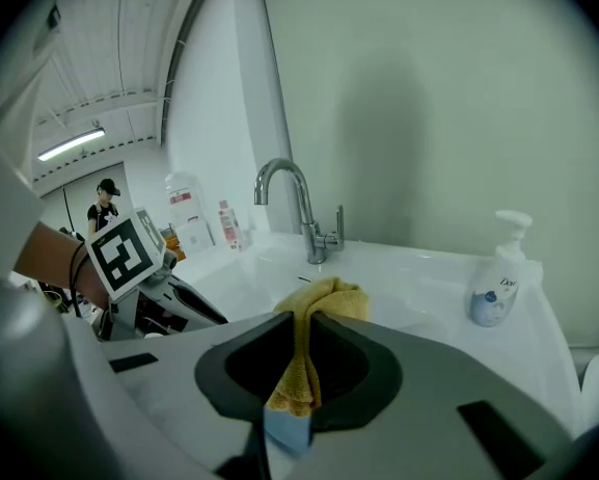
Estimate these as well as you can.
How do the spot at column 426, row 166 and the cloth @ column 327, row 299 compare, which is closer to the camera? the cloth @ column 327, row 299
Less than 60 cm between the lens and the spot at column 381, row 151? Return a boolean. true
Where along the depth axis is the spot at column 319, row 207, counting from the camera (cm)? approx. 60.6 cm
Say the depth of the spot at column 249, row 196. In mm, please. approx. 642 mm
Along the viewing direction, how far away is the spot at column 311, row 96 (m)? approx. 0.448 m
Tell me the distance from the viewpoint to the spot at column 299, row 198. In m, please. approx. 0.354 m
